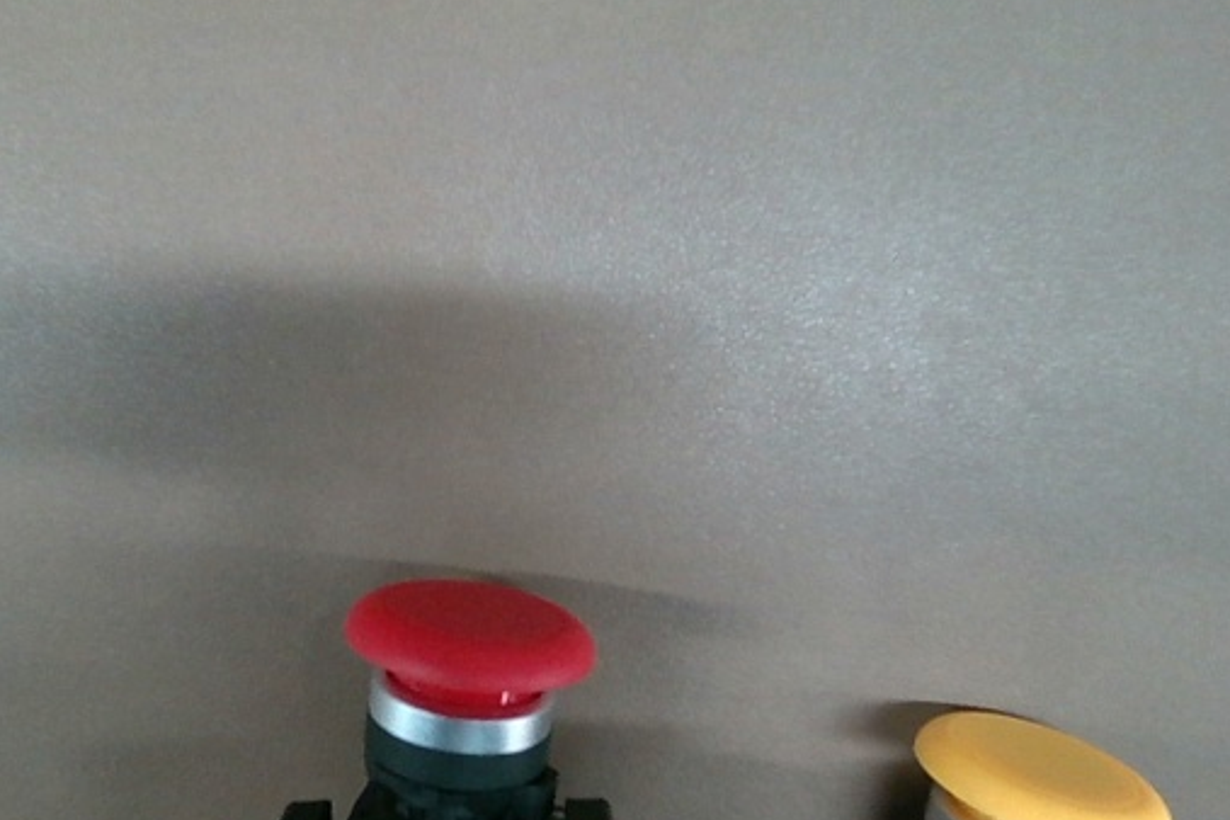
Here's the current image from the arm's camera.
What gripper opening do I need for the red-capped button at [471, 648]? 36 mm
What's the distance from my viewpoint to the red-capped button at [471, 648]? 135 mm
